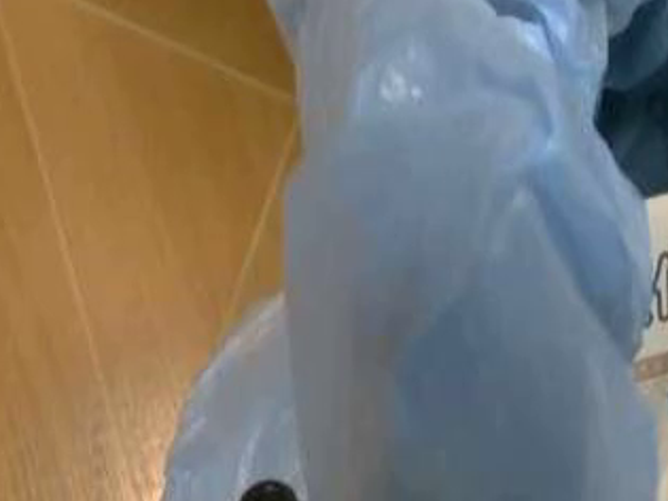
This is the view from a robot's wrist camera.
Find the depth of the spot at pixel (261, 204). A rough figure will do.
399 mm
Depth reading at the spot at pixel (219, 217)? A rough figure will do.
395 mm
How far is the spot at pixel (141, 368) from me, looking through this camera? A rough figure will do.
365 mm
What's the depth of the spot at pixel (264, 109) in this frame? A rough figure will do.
418 mm
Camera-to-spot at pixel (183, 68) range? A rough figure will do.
425 mm
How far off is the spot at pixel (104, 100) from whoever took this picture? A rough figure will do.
416 mm
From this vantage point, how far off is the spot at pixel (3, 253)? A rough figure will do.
383 mm
